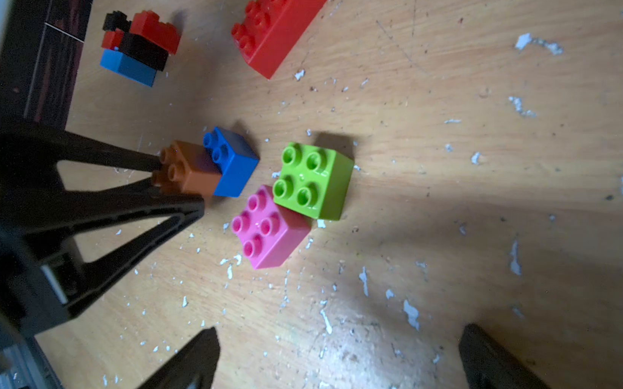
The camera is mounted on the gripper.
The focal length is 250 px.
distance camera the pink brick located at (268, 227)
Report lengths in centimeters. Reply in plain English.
The distance between the lens and the pink brick located at (268, 227) is 13.4 cm.

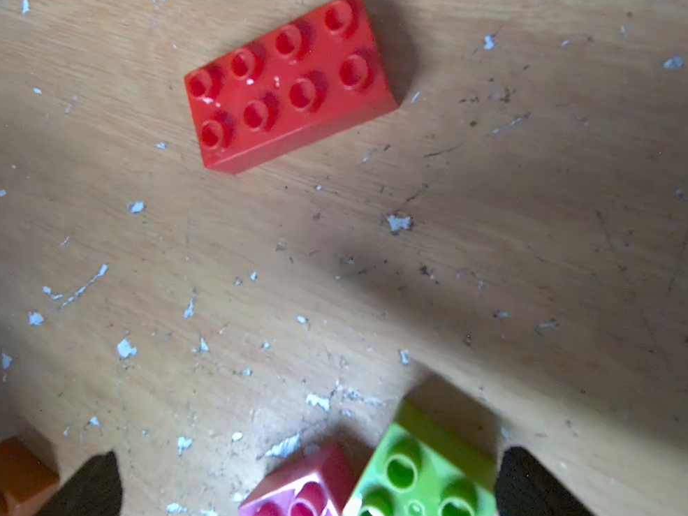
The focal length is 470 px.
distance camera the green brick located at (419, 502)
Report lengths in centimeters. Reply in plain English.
The distance between the lens and the green brick located at (419, 502) is 13.4 cm.

